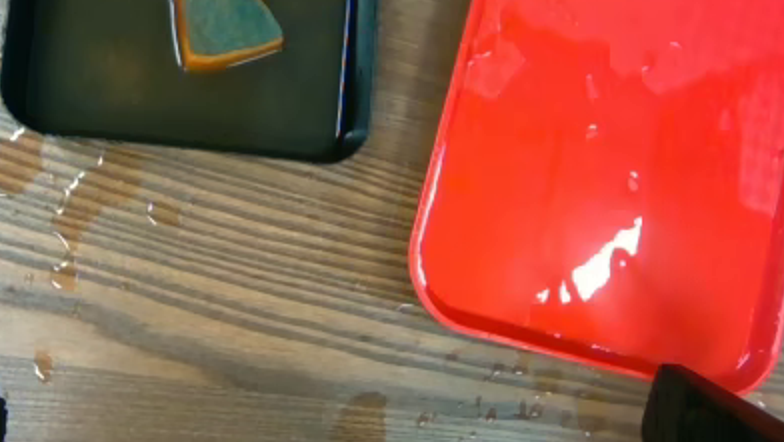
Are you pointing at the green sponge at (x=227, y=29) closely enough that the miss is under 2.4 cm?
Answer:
no
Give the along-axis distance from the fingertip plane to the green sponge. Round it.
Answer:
27 cm
